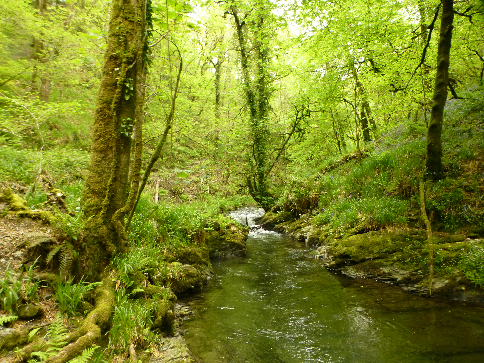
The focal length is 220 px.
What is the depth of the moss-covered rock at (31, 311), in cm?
240.2
